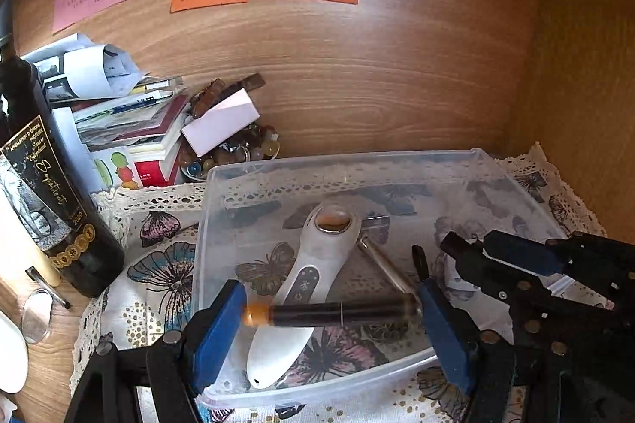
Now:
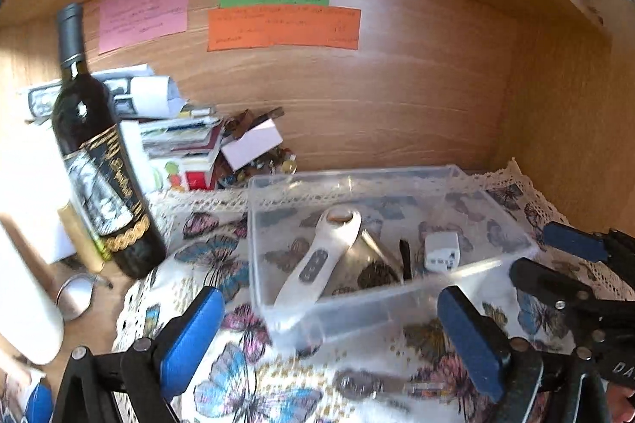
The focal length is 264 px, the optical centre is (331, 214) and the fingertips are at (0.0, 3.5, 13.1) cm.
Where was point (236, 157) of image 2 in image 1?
[201, 140]
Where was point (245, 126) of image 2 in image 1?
[211, 99]
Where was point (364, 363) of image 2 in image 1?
out of view
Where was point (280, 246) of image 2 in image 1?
[257, 256]
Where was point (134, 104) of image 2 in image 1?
[70, 86]
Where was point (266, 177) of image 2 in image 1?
[237, 166]
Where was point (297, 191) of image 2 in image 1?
[280, 180]
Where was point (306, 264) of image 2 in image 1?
[287, 289]
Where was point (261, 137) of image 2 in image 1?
[233, 113]
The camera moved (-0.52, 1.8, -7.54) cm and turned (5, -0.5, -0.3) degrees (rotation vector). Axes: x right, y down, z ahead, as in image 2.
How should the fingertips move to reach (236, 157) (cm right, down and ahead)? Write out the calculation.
In image 1: (201, 140)
Lens distortion: too large to triangulate
Estimated depth ~ 30.0 cm
Right of the camera ~ -11.5 cm
Down from the camera ~ -6.9 cm
Offset = (right, down, depth) - fingertips = (-11.5, -6.9, 30.0) - (0.0, 3.5, 13.1) = (-11.5, -10.4, 16.9) cm
Between the fingers? no
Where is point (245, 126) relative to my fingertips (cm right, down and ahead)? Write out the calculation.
In image 1: (211, 99)
Lens distortion: too large to triangulate
Estimated depth ~ 29.0 cm
Right of the camera ~ -10.3 cm
Down from the camera ~ -10.5 cm
Offset = (right, down, depth) - fingertips = (-10.3, -10.5, 29.0) - (0.0, 3.5, 13.1) = (-10.3, -14.0, 15.9) cm
Between the fingers? no
